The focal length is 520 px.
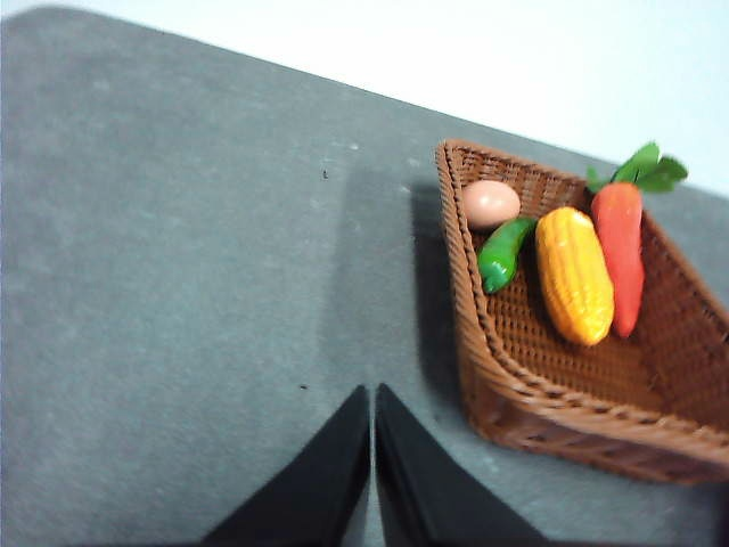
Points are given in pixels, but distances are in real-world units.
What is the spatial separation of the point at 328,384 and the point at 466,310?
85 mm

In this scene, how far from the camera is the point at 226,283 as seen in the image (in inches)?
12.55

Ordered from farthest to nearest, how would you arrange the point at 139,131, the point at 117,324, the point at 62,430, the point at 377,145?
the point at 377,145 → the point at 139,131 → the point at 117,324 → the point at 62,430

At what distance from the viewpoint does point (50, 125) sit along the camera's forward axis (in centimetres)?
39.7

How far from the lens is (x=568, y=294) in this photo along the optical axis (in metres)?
0.336

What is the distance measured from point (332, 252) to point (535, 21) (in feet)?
1.534

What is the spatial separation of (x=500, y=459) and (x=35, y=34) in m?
0.589

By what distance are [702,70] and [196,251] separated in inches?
27.74

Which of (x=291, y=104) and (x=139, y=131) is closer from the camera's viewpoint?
(x=139, y=131)

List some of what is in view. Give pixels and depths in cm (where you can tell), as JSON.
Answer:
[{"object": "brown wicker basket", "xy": [570, 388]}, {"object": "red-orange carrot", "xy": [620, 256], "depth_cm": 40.2}, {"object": "green pepper", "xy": [500, 254], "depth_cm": 36.0}, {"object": "corn", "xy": [574, 274], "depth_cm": 34.7}]

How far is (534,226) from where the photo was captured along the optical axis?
429 mm

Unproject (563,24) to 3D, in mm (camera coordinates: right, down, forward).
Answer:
(238, -313, 652)

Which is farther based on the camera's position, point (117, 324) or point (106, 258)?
point (106, 258)

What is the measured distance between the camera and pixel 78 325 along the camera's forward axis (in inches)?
10.28

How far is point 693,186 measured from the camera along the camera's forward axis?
79.9cm

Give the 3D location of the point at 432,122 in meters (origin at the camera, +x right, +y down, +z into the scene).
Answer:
(0.078, -0.199, 0.680)

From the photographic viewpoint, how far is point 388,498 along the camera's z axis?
101 mm

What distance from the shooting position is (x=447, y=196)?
36.0cm
